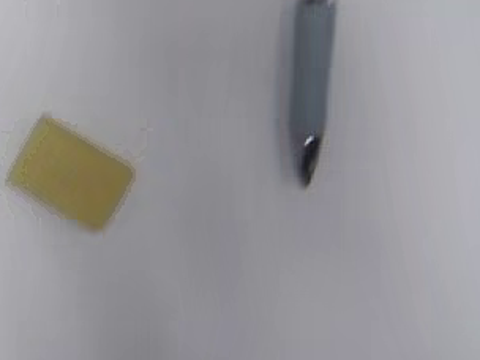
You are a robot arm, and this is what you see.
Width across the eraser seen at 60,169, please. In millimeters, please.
23 mm.
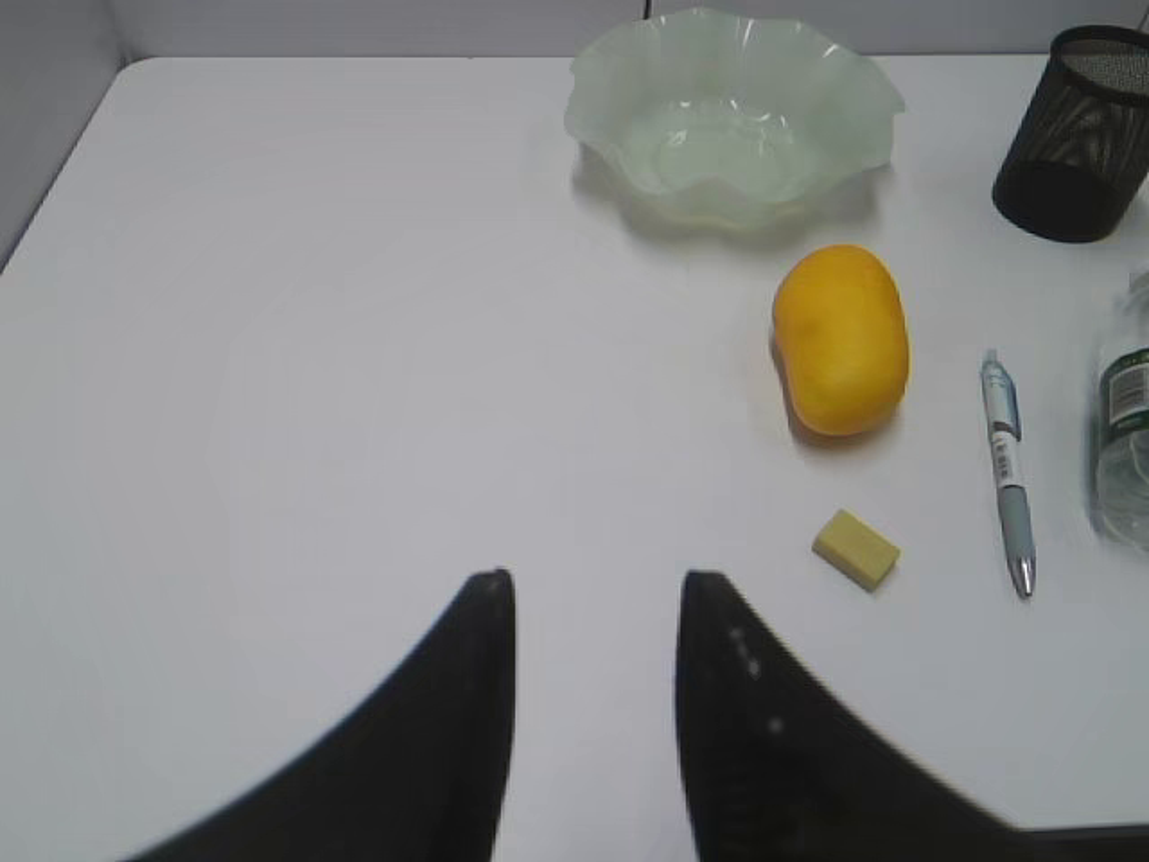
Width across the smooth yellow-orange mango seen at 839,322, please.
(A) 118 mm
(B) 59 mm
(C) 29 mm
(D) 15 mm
(B)
